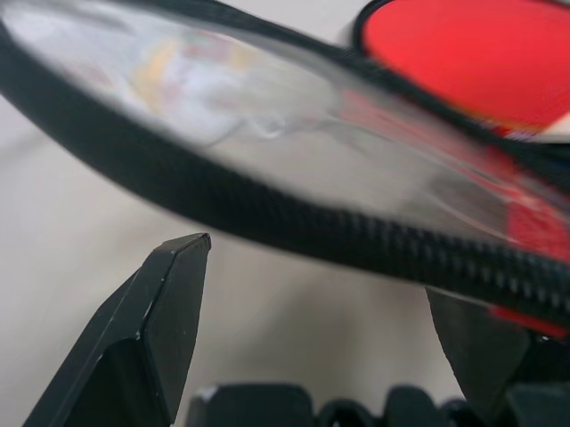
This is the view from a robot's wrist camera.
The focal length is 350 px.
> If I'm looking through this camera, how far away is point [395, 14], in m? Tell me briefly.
About 0.248 meters from the camera.
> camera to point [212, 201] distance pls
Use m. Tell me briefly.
Depth: 0.070 meters.
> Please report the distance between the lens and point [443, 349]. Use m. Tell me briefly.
Approximately 0.089 meters.
